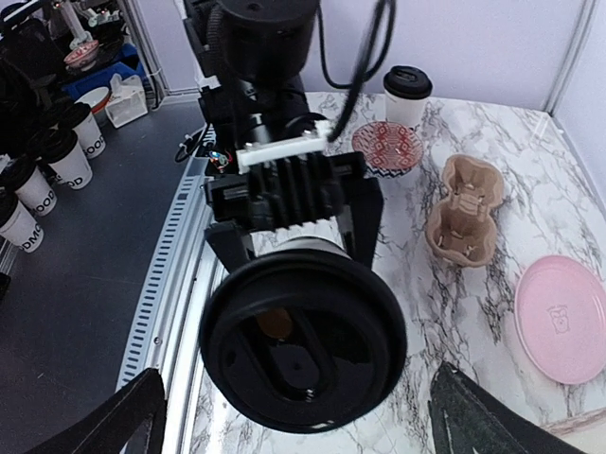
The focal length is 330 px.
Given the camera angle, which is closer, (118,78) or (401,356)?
(401,356)

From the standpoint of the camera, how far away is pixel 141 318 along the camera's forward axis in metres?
0.429

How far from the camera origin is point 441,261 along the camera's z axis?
436 mm

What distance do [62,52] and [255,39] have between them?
2382 mm

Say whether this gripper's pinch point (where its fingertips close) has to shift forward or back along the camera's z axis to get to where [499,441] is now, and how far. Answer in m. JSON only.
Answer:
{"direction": "back", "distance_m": 0.040}

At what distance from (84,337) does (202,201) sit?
29.9 cm

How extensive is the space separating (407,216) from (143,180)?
1.604 ft

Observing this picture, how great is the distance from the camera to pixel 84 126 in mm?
586

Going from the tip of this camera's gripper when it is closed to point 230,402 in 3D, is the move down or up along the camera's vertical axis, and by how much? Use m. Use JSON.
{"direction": "down", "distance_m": 0.023}

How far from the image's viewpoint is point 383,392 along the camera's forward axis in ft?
0.393

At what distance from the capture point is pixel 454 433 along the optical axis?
0.077m

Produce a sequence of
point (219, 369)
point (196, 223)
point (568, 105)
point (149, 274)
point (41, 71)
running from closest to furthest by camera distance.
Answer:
point (219, 369), point (149, 274), point (196, 223), point (568, 105), point (41, 71)

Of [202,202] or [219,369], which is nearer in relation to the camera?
[219,369]

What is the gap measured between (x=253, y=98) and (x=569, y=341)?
505mm

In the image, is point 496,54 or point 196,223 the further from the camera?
point 496,54

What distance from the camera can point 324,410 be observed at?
0.117 meters

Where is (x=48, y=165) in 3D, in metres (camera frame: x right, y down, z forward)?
(-0.524, -0.126, 0.550)

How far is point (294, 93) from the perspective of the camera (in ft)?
0.700

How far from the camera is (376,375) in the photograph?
0.373 feet

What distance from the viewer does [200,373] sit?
37.9 cm

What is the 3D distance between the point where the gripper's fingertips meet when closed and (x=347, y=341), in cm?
2.8

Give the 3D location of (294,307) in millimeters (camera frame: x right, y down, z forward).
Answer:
(0, 29, 113)

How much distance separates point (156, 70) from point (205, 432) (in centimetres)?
77.7

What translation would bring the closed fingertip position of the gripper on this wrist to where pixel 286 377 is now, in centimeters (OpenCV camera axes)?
(-0.5, 0.9, 2.7)

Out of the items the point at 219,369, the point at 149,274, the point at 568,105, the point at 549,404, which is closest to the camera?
the point at 219,369

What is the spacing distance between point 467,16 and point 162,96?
751 millimetres

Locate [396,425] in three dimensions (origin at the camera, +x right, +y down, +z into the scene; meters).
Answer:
(0.118, 0.234, 0.321)
